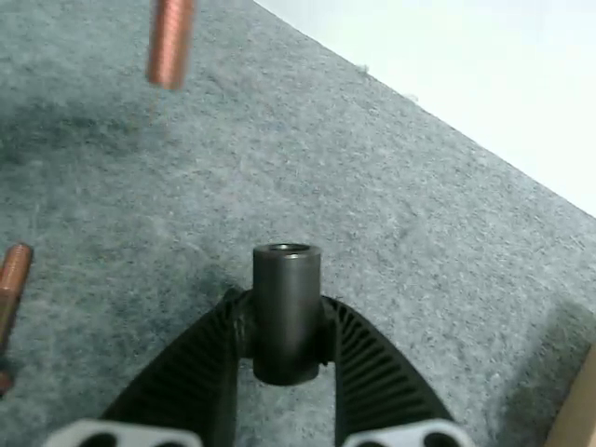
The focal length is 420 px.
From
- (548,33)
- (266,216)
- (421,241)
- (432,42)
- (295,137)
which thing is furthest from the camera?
(432,42)

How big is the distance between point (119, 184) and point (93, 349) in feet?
0.329

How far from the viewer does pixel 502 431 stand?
8.21 inches

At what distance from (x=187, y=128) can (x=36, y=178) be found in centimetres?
10.1

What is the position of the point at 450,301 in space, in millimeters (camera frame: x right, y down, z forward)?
(87, 48, 259)

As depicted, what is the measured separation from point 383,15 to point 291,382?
1.345 feet

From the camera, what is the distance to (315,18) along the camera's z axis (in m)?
0.462

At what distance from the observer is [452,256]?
0.289m

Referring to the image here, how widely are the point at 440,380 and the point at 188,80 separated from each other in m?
0.282

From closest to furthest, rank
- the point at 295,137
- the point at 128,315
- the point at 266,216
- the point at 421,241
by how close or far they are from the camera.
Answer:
the point at 128,315 → the point at 266,216 → the point at 421,241 → the point at 295,137

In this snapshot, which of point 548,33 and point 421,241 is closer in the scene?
point 421,241

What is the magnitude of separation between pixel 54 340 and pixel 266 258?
0.125 metres

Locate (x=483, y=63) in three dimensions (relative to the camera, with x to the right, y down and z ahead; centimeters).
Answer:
(16.1, -14.8, 38.9)

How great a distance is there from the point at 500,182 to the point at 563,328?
15.0cm

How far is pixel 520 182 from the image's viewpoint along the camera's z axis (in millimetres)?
392

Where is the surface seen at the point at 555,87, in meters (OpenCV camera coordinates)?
(0.214, -0.119, 0.365)

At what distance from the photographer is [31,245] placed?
0.199 meters

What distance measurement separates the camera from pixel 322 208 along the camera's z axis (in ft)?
0.923

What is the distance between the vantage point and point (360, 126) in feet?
1.221

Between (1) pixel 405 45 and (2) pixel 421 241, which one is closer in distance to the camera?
(2) pixel 421 241

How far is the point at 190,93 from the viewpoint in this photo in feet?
1.066

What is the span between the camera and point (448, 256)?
28.8 cm

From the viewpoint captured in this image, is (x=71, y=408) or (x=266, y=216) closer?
(x=71, y=408)
